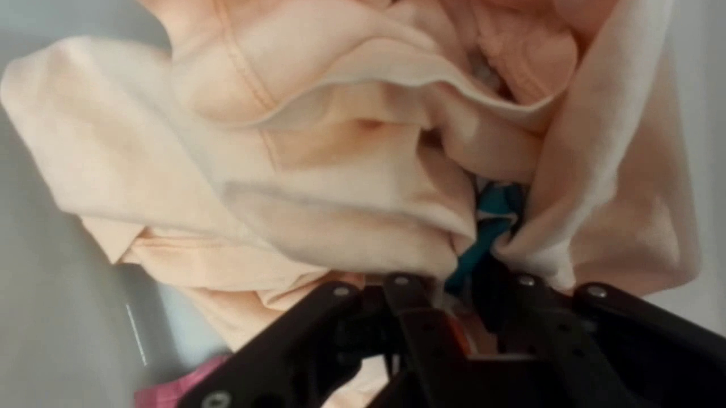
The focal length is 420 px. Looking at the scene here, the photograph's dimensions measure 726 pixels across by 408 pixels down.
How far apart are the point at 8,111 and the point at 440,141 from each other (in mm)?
140

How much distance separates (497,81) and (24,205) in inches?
7.15

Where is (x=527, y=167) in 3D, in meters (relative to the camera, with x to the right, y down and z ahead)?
(0.049, -0.012, 0.125)

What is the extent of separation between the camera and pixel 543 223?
0.12 m

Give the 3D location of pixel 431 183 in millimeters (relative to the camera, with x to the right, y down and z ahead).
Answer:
(19, -6, 116)

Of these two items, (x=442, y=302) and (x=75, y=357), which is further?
(x=75, y=357)

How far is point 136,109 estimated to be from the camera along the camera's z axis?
131 mm

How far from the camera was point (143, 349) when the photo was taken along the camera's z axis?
0.20 metres

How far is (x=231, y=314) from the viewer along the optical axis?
173mm

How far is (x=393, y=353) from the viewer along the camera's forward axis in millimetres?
105

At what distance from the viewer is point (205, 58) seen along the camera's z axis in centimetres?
10.8

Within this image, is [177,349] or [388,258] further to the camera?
[177,349]

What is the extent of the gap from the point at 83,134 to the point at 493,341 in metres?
0.15

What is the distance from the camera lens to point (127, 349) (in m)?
0.20

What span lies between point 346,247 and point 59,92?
104mm

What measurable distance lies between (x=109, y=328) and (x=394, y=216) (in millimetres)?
152

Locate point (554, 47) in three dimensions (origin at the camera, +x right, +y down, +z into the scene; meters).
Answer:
(0.054, -0.045, 0.119)

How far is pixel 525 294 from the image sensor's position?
120mm

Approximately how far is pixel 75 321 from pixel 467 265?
0.16 metres

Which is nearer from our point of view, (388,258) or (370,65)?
(370,65)

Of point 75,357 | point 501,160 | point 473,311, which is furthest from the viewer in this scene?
point 75,357

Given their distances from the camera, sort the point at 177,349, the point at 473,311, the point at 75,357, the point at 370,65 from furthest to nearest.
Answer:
the point at 177,349
the point at 75,357
the point at 473,311
the point at 370,65

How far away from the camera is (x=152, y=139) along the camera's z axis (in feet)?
0.44
